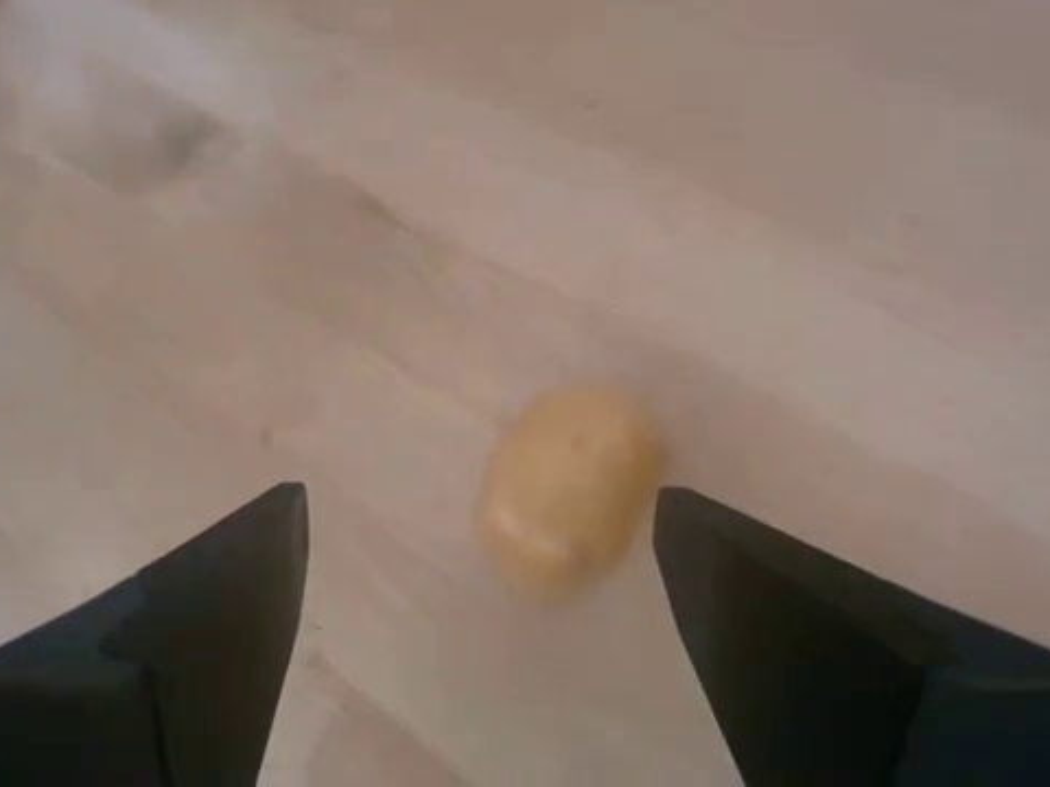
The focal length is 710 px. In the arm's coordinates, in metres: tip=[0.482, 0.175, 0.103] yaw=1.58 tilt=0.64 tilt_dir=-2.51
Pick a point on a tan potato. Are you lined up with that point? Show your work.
Tan potato: pixel (578, 455)
Spot straight below the gripper: (596, 501)
Offset right in the picture ~ -0.003 m
Offset up in the picture ~ 0.012 m
Picture right, in the arm's axes = (cos(yaw), sin(yaw)) = (cos(1.58), sin(1.58)) = (-0.009, 1.000)
Picture up, in the arm's axes = (-sin(yaw), cos(yaw)) = (-1.000, -0.009)
Move = offset right * picture right + offset up * picture up = -0.003 * (-0.009, 1.000) + 0.012 * (-1.000, -0.009) = (-0.012, -0.003) m
New position = tip + move = (0.482, 0.175) + (-0.012, -0.003) = (0.470, 0.172) m
Distance to move = sqrt((-0.012)**2 + (-0.003)**2) = 0.012 m
Lined up (within 0.02 m)? 0.012 < 0.02, so yes
